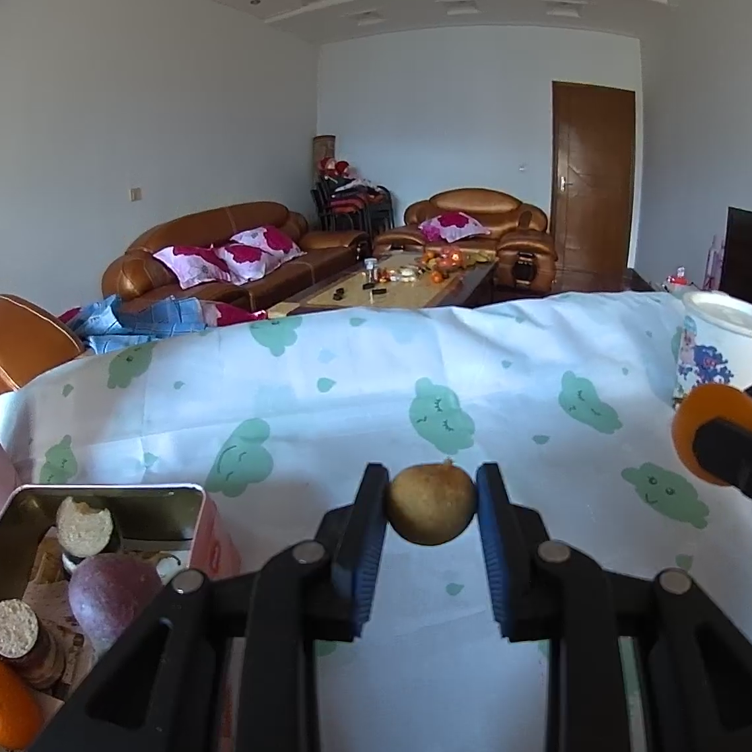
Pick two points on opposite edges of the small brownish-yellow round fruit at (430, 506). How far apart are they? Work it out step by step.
True size ~ 2.3 cm
Endpoints: (423, 464), (438, 544)
Size in the image = sqrt((438 - 423)**2 + (544 - 464)**2) = 81 px
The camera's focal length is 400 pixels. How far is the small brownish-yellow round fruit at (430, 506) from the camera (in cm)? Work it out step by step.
Distance = focal length * true size / size in the image = 400 * 2.3 / 81 = 11.4 cm
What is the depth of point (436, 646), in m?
0.144
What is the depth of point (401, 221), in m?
4.126
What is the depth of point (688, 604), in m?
0.056
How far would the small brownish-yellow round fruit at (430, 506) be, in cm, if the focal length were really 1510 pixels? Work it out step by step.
Distance = focal length * true size / size in the image = 1510 * 2.3 / 81 = 42.9 cm
